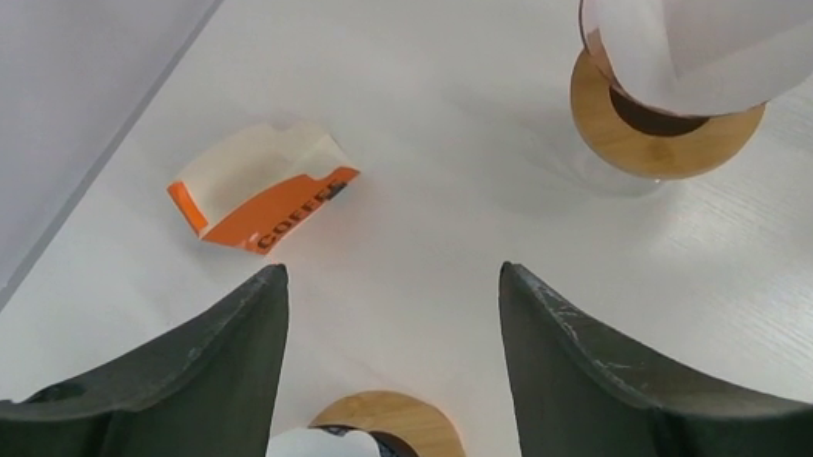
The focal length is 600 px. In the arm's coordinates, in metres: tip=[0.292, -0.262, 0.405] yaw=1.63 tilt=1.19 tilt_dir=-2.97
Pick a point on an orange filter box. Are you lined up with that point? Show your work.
Orange filter box: at (266, 206)
Where the gripper would land, going straight down: (518, 353)
Gap right in the picture ≈ -0.194 m
Gap up in the picture ≈ 0.119 m
Picture right, in the arm's axes = (cos(yaw), sin(yaw)) = (cos(1.63), sin(1.63)) = (-0.059, 0.998)
Picture up, in the arm's axes = (-sin(yaw), cos(yaw)) = (-0.998, -0.059)
Move = gap right · picture right + gap up · picture up = -0.194 · (-0.059, 0.998) + 0.119 · (-0.998, -0.059) = (-0.107, -0.201) m
Target = tip + move = (0.292, -0.262) + (-0.107, -0.201) = (0.185, -0.463) m
Distance to move = √((-0.107)² + (-0.201)²) = 0.228 m
Lined up (within 0.02 m)? 0.228 ≥ 0.02, so no
